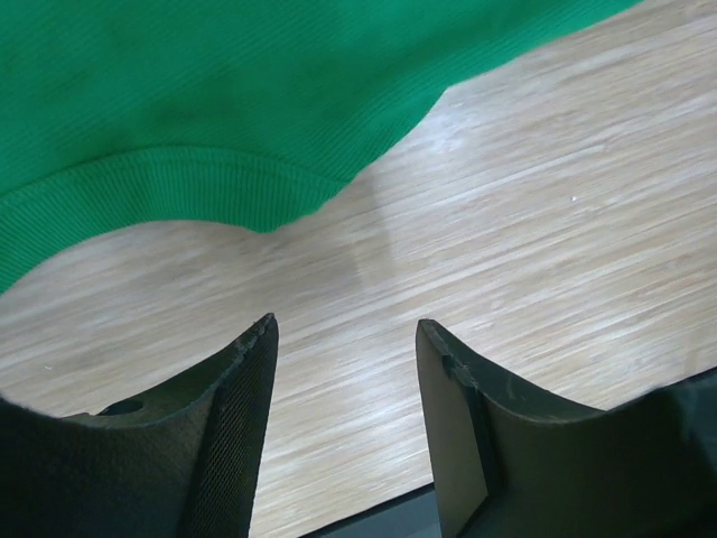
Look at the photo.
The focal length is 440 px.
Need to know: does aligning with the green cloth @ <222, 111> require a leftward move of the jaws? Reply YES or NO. YES
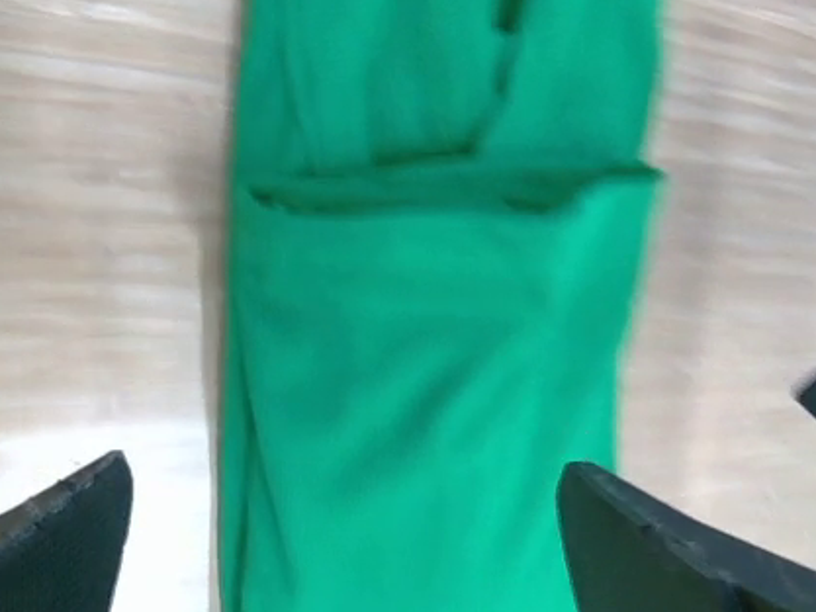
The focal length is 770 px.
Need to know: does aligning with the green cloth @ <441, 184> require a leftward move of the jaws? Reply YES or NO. NO
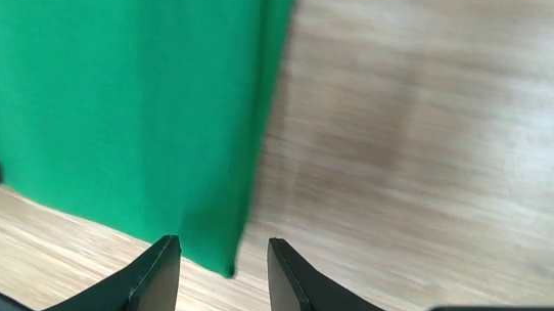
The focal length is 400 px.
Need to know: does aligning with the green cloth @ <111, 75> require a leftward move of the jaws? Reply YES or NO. YES
